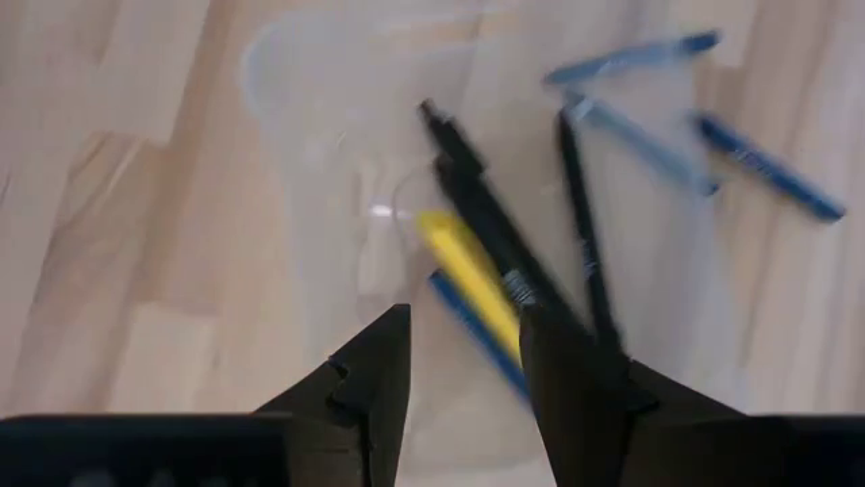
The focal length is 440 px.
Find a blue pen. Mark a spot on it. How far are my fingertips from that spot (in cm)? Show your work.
Where the fingertips would meet: pixel (471, 320), depth ≈ 10.9 cm
Blue pen: pixel (722, 137), depth ≈ 21.4 cm
Ahead = object depth − fingertip depth = 21.4 − 10.9 = 10.5 cm
Right of the fingertips ≈ 13.4 cm
Down from the fingertips ≈ -7.2 cm
Total distance = √(ahead² + right² + down²) = √(10.5² + 13.4² + (-7.2)²) = 18.5 cm
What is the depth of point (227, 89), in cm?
22.1
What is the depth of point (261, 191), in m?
0.218
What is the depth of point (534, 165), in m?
0.217
